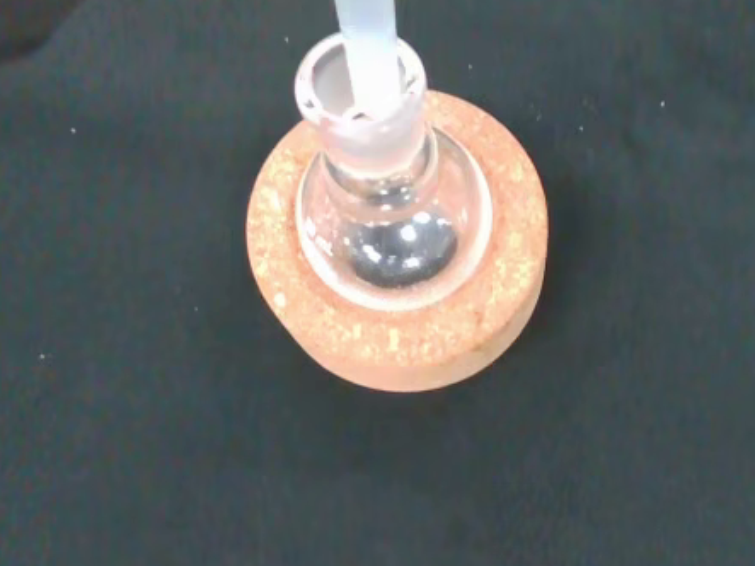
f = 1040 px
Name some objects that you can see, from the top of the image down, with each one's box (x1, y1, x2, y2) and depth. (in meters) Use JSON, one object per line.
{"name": "clear glass tube", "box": [295, 34, 493, 310], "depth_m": 0.248}
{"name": "cork ring stand", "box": [247, 92, 547, 392], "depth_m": 0.262}

